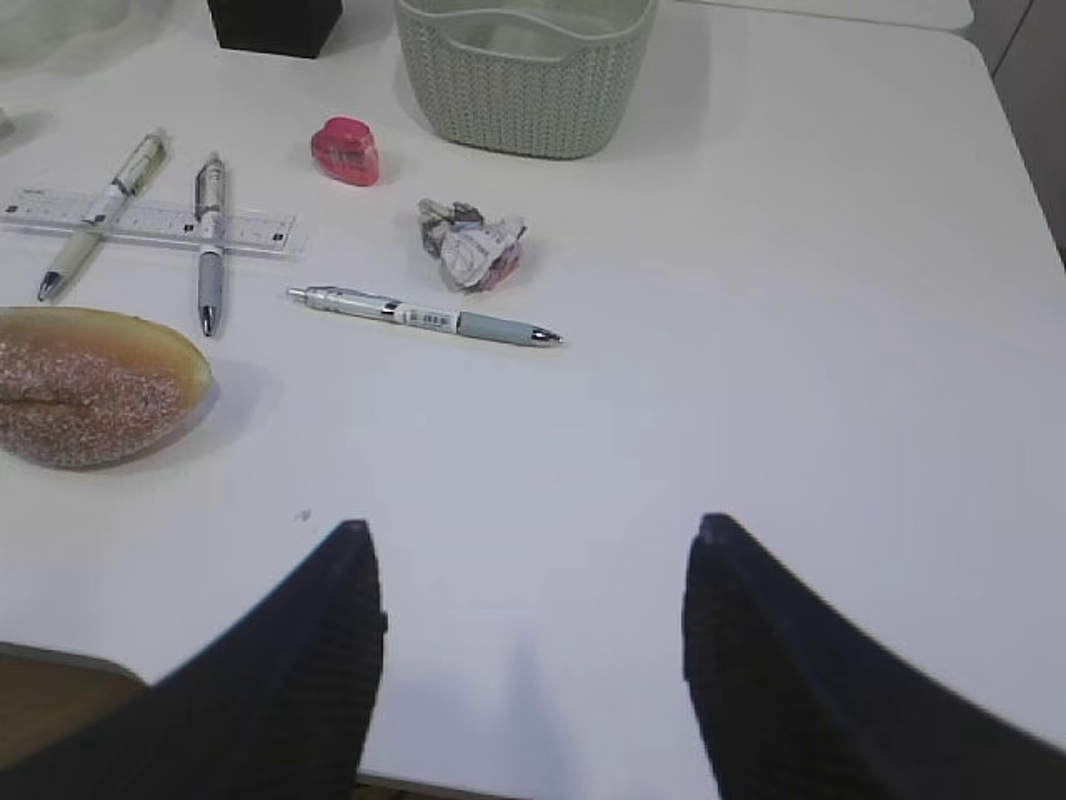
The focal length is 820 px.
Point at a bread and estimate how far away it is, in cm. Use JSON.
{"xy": [97, 384], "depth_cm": 33.7}
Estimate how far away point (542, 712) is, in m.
0.315
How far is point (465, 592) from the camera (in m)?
0.343
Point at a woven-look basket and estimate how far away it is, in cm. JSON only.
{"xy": [512, 75], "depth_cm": 47.1}
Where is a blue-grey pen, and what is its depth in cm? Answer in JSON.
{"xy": [323, 299], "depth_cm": 43.3}
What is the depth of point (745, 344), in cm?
43.7
